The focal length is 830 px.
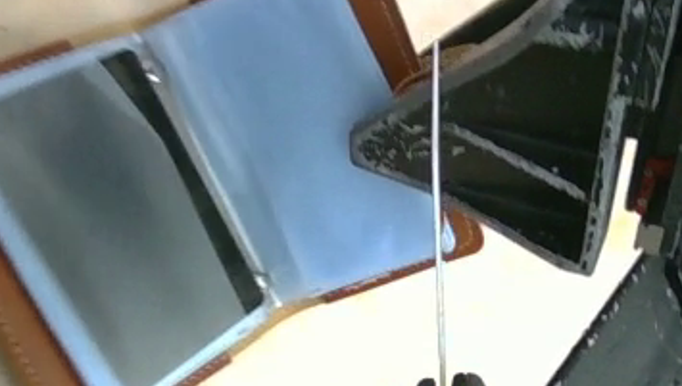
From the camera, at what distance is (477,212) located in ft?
0.739

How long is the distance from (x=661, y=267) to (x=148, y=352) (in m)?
0.310

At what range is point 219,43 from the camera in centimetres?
25.5

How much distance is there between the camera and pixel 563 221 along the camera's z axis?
21.3 cm

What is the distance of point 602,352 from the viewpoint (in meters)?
0.396

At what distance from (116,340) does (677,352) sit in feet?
1.059

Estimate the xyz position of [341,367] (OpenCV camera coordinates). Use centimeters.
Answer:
(0.0, 6.3, 29.5)

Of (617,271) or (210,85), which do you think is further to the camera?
(617,271)

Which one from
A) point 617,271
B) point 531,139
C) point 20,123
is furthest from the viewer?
point 617,271

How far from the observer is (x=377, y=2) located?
24.8 centimetres

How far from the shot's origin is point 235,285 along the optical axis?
0.262m

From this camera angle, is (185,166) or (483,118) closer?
(483,118)

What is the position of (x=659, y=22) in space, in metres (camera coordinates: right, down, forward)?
(0.064, -0.034, 0.163)

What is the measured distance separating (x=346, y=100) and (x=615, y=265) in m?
0.226

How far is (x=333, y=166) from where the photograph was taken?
0.255m

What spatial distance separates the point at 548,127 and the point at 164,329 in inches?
4.86

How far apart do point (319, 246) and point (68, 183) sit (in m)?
0.072

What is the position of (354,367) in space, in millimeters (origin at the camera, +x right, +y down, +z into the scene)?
(5, 64, 300)

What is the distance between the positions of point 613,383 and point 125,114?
0.274 metres

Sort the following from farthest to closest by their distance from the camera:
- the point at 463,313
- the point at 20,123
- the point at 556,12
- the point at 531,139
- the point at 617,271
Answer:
the point at 617,271 > the point at 463,313 > the point at 20,123 > the point at 531,139 > the point at 556,12

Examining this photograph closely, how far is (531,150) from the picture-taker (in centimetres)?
20.9

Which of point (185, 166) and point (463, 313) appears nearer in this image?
point (185, 166)

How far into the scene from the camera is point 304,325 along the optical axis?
28.8 cm
